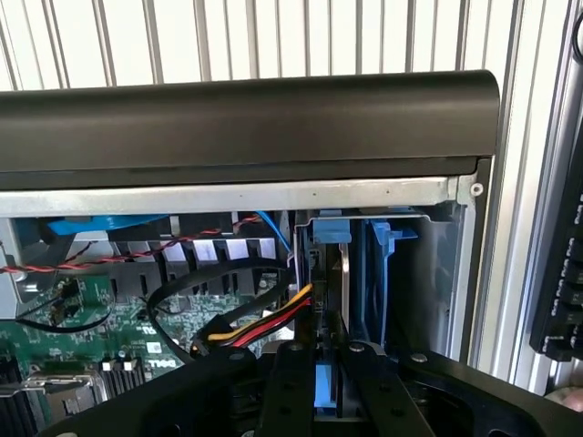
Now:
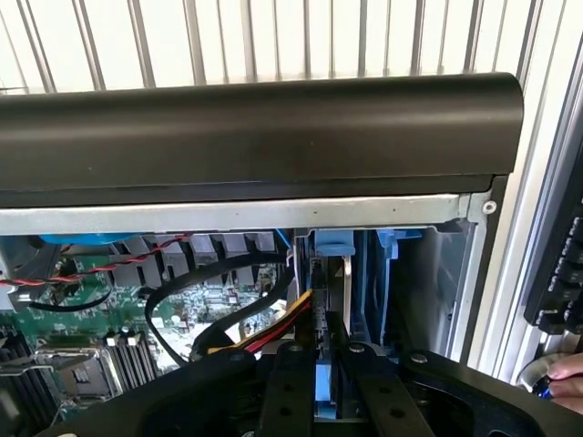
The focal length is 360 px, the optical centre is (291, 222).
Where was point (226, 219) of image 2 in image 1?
[231, 201]
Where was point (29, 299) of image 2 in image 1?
[36, 291]
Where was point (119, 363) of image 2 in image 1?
[113, 391]
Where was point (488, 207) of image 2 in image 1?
[475, 189]
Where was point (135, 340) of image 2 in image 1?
[131, 365]
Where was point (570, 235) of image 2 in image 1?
[567, 256]
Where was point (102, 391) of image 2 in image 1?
hidden
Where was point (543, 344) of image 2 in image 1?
[553, 378]
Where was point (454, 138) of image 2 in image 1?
[439, 123]
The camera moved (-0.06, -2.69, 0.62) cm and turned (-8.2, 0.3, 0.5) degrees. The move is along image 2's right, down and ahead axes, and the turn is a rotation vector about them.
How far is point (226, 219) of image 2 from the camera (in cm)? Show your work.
In image 1: (231, 201)
Lens distortion: small
Corrected for the turn = (231, 201) rotated by (8.2, -0.3, -0.5) degrees = (227, 149)
Parallax in y = 149 - 219 = -70 px
Pixels from centre = 149 - 222 = -73 px
Depth = (focal length · move down - pixels from centre · move ahead) / parallax = (360 · (-2.69) - (-73) · 0.62) / (-70) = (-968.4 - (-45.26)) / (-70) = -923.14 / (-70) = 13.2 cm
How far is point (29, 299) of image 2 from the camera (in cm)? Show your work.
In image 1: (36, 291)
Lens distortion: small
Corrected for the turn = (36, 291) rotated by (8.2, -0.3, -0.5) degrees = (38, 241)
Parallax in y = 241 - 299 = -58 px
Pixels from centre = 241 - 222 = 19 px
Depth = (focal length · move down - pixels from centre · move ahead) / parallax = (360 · (-2.69) - 19 · 0.62) / (-58) = (-968.4 - 11.78) / (-58) = -980.18 / (-58) = 16.9 cm
